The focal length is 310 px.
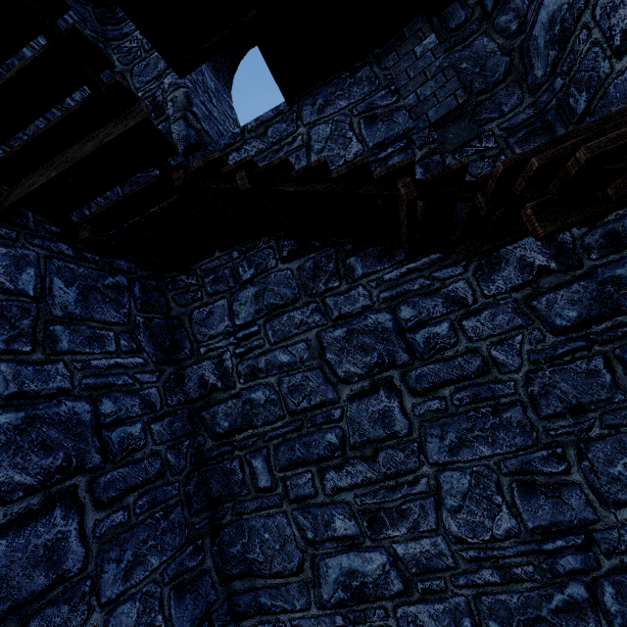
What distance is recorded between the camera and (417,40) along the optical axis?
4328mm

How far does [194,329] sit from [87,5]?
7.07 m

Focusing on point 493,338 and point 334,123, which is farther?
point 334,123

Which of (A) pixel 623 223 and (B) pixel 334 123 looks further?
(B) pixel 334 123

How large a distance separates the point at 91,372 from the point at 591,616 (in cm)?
595

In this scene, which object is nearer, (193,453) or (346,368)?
(346,368)

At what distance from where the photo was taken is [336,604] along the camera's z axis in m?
3.91

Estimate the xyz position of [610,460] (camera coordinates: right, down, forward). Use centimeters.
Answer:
(312, 155, 329)

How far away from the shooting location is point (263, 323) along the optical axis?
4.66 meters

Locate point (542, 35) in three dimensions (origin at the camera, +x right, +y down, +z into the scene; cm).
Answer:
(253, -307, 346)

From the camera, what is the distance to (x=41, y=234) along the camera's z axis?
12.2ft

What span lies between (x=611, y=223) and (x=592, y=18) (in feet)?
6.30

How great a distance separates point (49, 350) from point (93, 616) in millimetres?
2548

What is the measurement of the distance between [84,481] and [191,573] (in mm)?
1895

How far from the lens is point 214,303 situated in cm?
495

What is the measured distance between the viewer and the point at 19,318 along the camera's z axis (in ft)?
10.4

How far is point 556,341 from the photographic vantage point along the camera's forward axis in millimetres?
3549

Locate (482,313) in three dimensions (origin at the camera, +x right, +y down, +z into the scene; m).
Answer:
(2.05, -0.01, 3.81)

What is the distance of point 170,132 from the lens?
5641mm

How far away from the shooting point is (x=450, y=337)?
3883mm

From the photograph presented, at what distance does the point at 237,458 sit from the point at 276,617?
6.69ft
